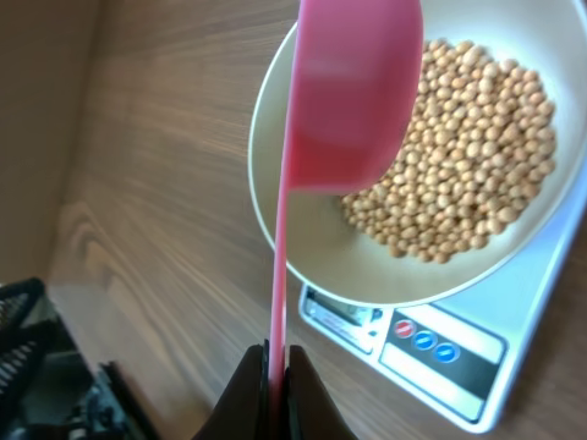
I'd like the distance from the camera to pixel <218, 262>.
16.7 in
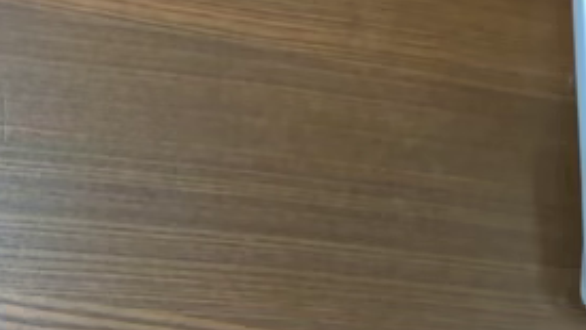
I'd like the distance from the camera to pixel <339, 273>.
10.7 in
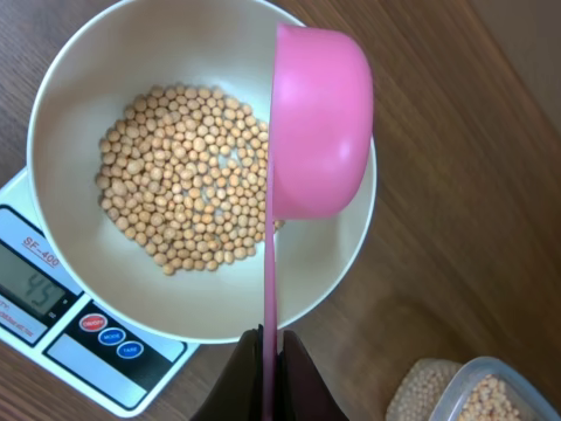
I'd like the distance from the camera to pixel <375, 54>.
13.6 in
